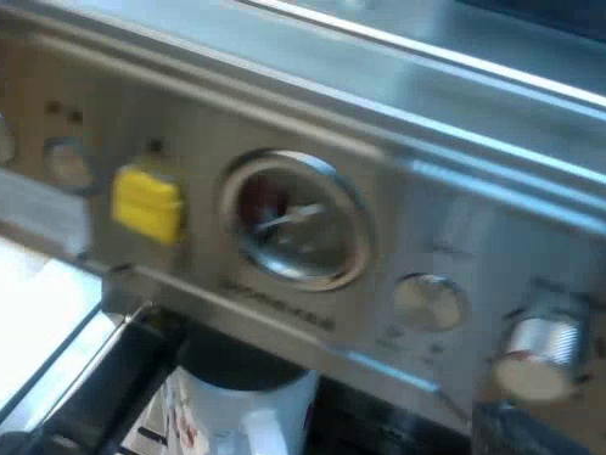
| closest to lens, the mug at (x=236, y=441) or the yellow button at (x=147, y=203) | The yellow button. |
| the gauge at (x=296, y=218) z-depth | 21 centimeters. |
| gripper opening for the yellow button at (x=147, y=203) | 2 centimeters. |
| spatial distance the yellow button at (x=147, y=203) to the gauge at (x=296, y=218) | 5 centimeters. |
